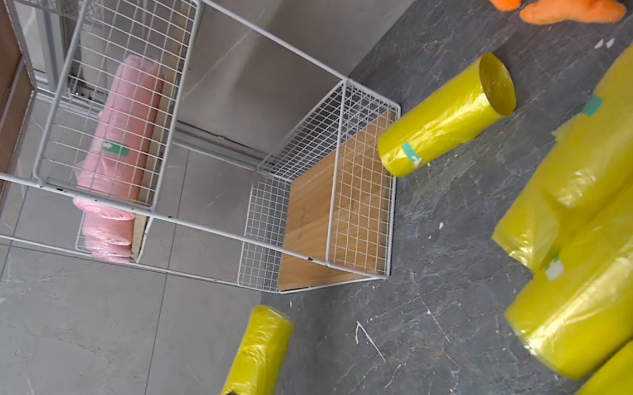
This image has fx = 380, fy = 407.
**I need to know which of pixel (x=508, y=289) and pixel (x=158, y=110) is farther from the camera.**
Pixel (x=158, y=110).

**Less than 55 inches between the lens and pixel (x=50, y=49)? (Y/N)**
Y.

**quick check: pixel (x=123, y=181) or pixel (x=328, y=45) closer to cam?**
Pixel (x=123, y=181).

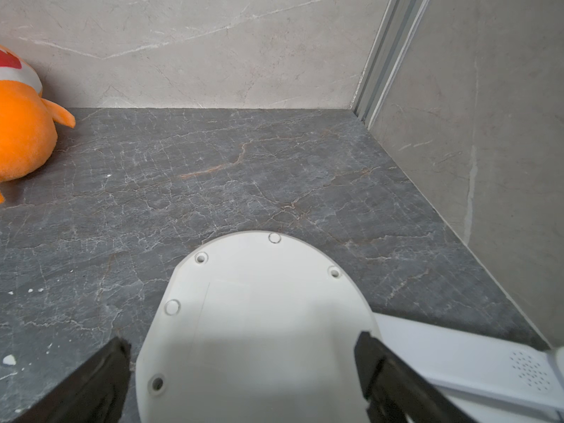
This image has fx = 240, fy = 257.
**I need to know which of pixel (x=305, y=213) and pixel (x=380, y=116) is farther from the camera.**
Pixel (x=380, y=116).

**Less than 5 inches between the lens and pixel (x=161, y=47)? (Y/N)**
N.

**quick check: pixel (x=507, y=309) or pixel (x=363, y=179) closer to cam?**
Pixel (x=507, y=309).

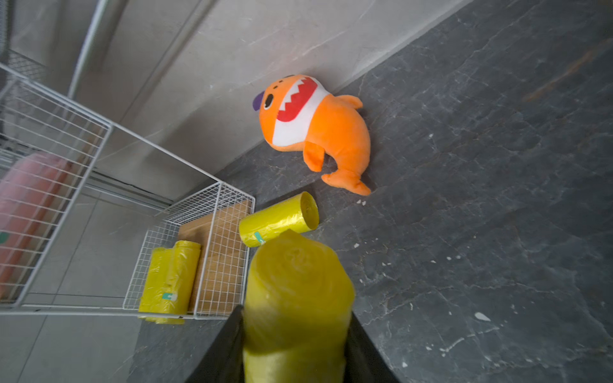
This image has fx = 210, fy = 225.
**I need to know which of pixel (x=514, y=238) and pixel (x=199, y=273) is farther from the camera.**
Pixel (x=199, y=273).

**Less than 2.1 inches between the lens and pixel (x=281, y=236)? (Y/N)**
N.

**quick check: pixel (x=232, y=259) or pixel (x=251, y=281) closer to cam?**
Pixel (x=251, y=281).

